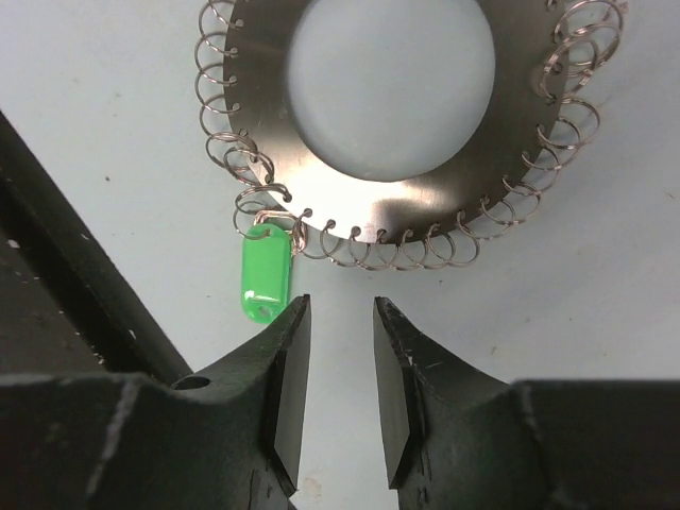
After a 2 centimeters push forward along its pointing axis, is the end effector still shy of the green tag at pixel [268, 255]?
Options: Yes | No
Yes
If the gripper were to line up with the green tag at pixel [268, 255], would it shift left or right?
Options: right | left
left
